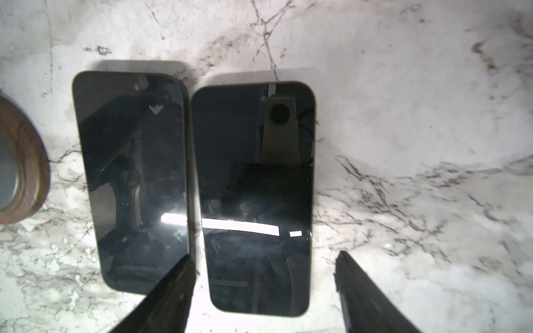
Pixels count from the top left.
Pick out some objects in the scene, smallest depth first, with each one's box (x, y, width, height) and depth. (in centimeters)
black smartphone: [191, 82, 124, 234]; 10.9 cm
black smartphone: [72, 71, 120, 223]; 11.3 cm

